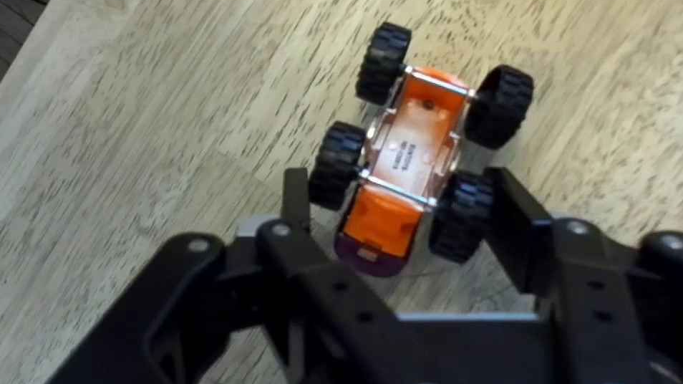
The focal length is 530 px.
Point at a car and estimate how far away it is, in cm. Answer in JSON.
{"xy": [388, 180], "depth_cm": 16.7}
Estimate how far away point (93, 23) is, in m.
0.232
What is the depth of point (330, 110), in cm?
20.9
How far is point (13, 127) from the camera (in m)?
0.238
